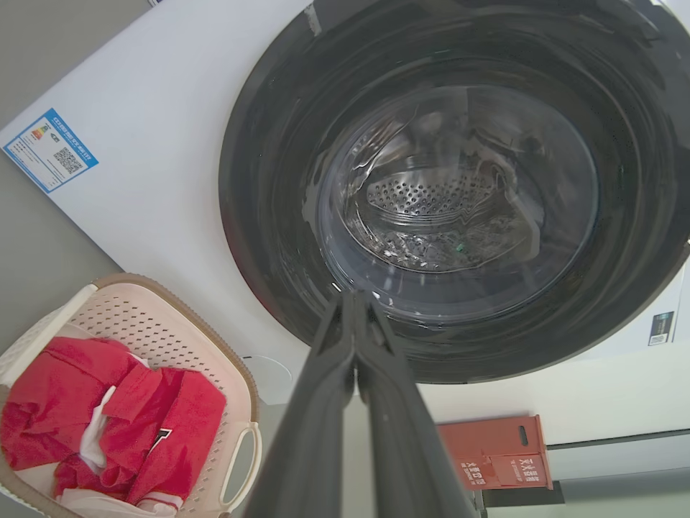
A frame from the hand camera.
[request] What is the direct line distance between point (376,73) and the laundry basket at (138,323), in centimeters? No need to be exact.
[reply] 40 cm
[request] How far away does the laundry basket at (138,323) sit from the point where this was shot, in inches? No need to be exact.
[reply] 17 in
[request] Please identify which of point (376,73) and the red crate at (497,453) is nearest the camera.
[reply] point (376,73)
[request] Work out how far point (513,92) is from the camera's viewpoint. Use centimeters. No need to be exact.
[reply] 29 cm
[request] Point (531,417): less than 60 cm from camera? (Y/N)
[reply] N
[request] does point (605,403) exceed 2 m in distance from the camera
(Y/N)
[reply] N
